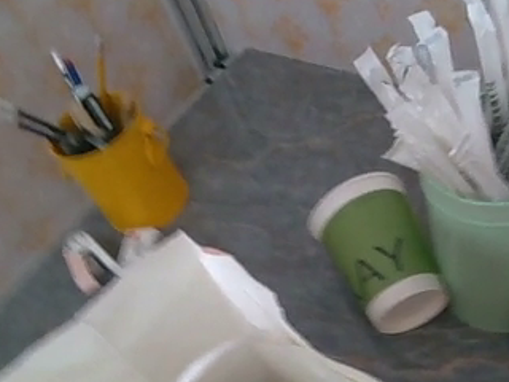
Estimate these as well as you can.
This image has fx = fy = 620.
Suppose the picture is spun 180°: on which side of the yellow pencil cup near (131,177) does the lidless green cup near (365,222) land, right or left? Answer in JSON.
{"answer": "left"}

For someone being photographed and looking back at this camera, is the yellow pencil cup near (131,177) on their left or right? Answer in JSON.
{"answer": "right"}

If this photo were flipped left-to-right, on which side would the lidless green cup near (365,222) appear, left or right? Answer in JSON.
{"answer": "left"}

